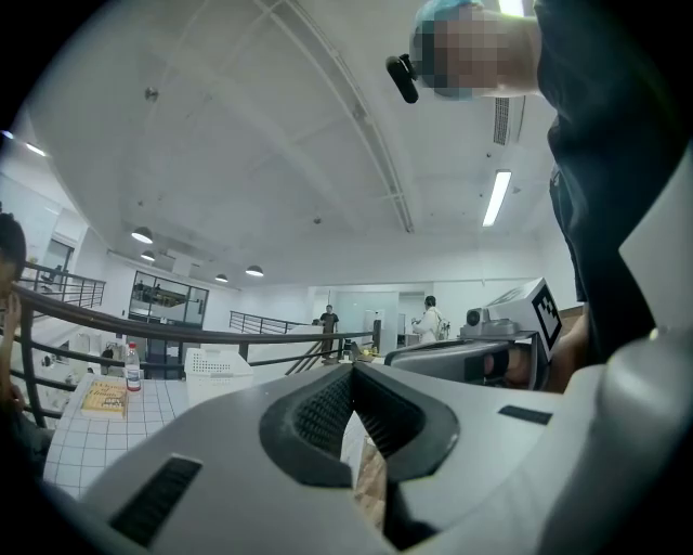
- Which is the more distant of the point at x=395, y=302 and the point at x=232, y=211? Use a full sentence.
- Of the two, the point at x=395, y=302 and the point at x=232, y=211, the farther is the point at x=395, y=302.
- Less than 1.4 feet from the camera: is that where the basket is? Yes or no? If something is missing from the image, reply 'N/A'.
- no
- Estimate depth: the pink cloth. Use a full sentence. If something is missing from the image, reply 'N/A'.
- N/A
